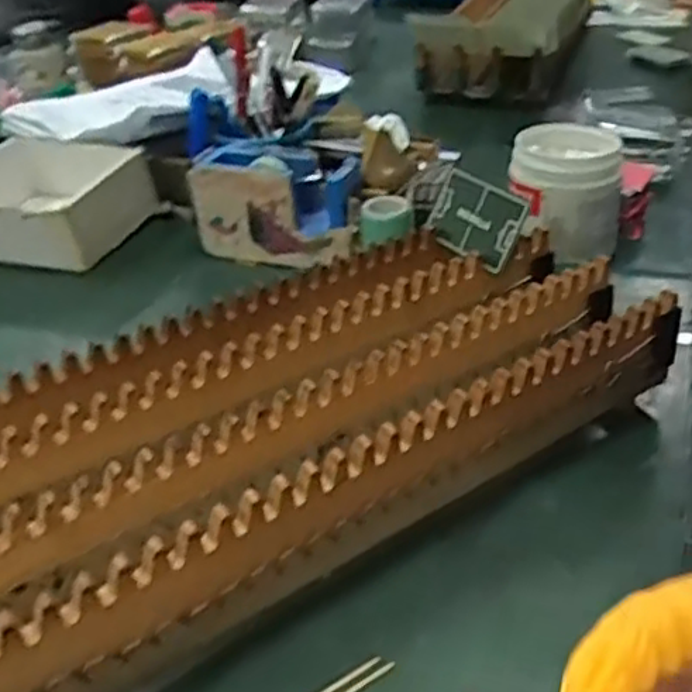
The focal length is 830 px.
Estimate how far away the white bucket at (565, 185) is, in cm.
72.0
